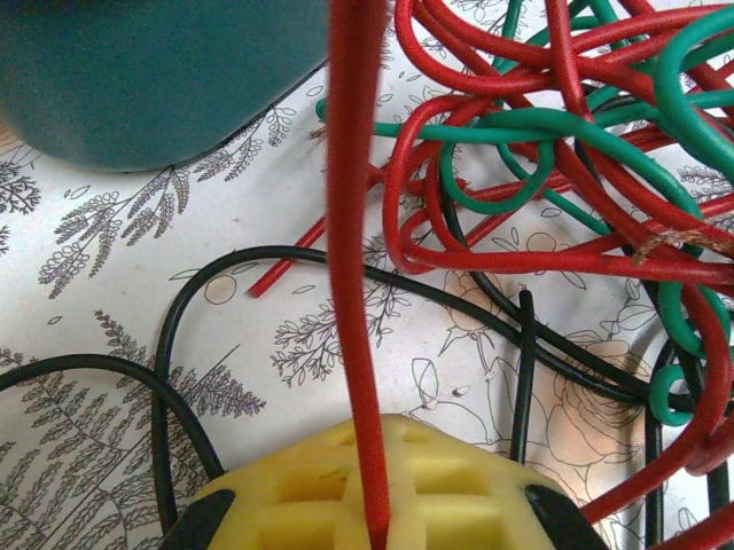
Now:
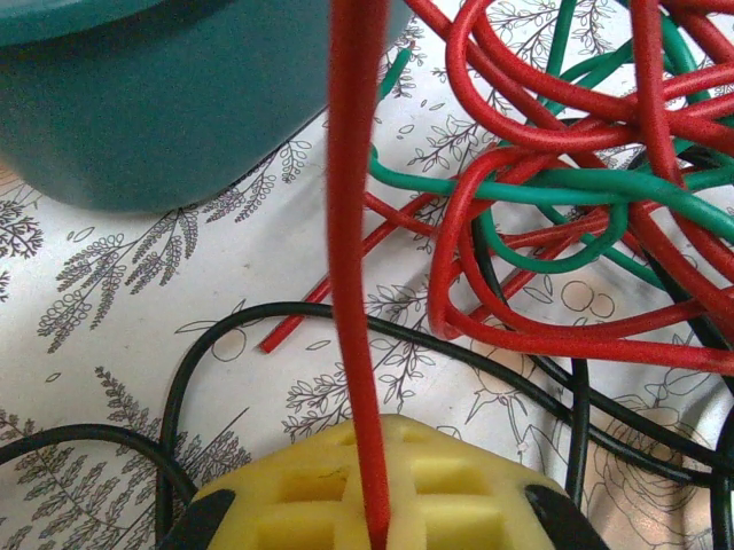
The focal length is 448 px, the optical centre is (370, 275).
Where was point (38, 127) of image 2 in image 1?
[43, 77]
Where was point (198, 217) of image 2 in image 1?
[190, 176]
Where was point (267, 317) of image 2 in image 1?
[256, 262]
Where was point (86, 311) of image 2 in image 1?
[84, 261]
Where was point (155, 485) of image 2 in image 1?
[153, 412]
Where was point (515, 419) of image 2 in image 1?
[483, 352]
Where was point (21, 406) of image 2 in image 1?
[24, 345]
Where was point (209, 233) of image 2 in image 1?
[200, 191]
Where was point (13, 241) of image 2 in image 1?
[11, 198]
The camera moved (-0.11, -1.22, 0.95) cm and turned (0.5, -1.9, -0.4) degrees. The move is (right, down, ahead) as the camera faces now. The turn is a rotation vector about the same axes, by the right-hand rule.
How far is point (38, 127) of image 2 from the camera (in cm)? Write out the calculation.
In image 1: (43, 77)
Lens distortion: small
With the camera's turn undone = (43, 77) rotated by (-0.5, 1.9, 0.4) degrees = (68, 84)
Disparity in y = 84 − 127 = -43 px
Pixels from centre = 84 − 275 = -191 px
Depth = (focal length × move down − pixels from centre × move ahead) / disparity = (448 × (-1.22) − (-191) × 0.95) / (-43) = (-546.56 − (-181.45)) / (-43) = -365.11 / (-43) = 8.5 cm
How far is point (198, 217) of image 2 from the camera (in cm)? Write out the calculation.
In image 1: (190, 176)
Lens distortion: small
With the camera's turn undone = (190, 176) rotated by (-0.5, 1.9, 0.4) degrees = (208, 180)
Disparity in y = 180 − 217 = -37 px
Pixels from centre = 180 − 275 = -95 px
Depth = (focal length × move down − pixels from centre × move ahead) / disparity = (448 × (-1.22) − (-95) × 0.95) / (-37) = (-546.56 − (-90.25)) / (-37) = -456.31 / (-37) = 12.3 cm
